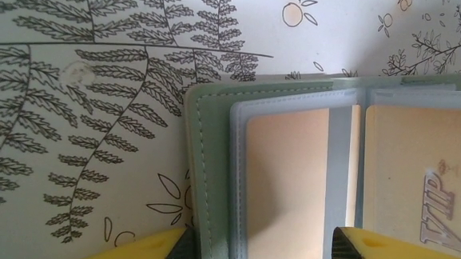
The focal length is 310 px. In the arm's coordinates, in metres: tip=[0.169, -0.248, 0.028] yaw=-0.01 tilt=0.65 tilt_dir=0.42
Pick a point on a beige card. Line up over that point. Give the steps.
Beige card: at (288, 191)
Spot straight below the gripper: (252, 232)
Gap right in the image ≈ 0.015 m
Gap up in the image ≈ 0.010 m
Image right, in the arm's axes = (cos(yaw), sin(yaw)) = (cos(-0.01), sin(-0.01)) = (1.000, -0.010)
Image up, in the arm's axes = (-sin(yaw), cos(yaw)) = (0.010, 1.000)
Move = gap right * image right + gap up * image up = 0.015 * (1.000, -0.010) + 0.010 * (0.010, 1.000) = (0.015, 0.010) m
New position = tip + move = (0.169, -0.248) + (0.015, 0.010) = (0.184, -0.238) m
Distance to move = sqrt(0.015^2 + 0.010^2) = 0.018 m
Lined up before moving (within 0.02 m)? 0.018 < 0.02, so yes
